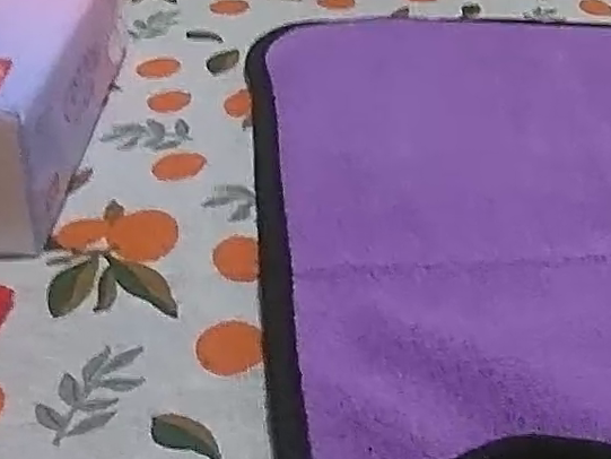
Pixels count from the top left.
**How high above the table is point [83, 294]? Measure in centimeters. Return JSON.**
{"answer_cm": 0.0}

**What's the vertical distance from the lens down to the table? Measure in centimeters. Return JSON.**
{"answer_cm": 16.8}

